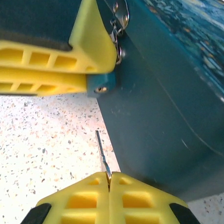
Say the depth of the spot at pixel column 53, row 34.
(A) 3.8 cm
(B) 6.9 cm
B
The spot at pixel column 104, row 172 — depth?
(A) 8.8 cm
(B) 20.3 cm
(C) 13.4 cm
A
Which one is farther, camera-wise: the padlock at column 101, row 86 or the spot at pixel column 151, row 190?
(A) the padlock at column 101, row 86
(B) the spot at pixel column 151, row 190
A
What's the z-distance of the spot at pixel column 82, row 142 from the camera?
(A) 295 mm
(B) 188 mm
B
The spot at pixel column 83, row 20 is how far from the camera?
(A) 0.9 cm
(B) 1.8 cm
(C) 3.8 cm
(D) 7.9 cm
D
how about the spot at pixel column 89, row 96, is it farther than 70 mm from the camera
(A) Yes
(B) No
A
